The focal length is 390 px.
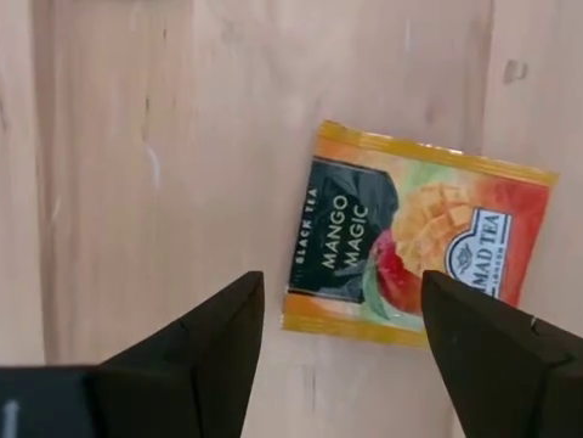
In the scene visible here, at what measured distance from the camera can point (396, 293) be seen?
0.415 ft

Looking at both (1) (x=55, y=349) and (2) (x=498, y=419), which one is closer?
(2) (x=498, y=419)

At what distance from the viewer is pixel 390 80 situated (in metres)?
0.123

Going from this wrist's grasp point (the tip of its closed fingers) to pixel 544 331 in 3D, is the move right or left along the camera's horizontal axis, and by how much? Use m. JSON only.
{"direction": "right", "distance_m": 0.030}

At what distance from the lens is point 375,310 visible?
0.127 m

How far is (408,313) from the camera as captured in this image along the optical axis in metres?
0.127

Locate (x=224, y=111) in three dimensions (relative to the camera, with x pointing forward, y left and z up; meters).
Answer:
(0.122, 0.021, 0.033)

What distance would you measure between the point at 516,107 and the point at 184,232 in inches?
4.54

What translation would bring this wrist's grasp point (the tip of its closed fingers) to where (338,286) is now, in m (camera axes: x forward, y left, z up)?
(0.017, 0.000, -0.002)

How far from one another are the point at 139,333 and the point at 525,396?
0.111 m

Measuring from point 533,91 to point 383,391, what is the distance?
113mm

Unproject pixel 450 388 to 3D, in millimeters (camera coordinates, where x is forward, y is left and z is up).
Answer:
(88, -36, -39)

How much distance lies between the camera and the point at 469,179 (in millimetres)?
123

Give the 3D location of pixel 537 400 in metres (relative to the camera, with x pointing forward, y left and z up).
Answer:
(0.058, -0.038, -0.028)

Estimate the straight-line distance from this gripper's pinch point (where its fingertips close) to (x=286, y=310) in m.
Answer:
0.027

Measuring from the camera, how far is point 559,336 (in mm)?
65

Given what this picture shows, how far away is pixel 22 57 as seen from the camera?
0.386 ft

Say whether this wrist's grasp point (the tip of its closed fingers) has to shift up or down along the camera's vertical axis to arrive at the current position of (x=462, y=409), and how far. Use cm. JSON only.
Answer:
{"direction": "down", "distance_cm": 2.1}

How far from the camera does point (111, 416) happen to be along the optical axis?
39 mm

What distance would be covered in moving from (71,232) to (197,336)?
3.05 inches

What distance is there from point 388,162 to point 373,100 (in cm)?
2.0

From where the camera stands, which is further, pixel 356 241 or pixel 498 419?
pixel 356 241

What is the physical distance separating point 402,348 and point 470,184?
6.0 centimetres

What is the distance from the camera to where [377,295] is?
0.415ft

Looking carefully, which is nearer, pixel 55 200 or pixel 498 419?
pixel 498 419
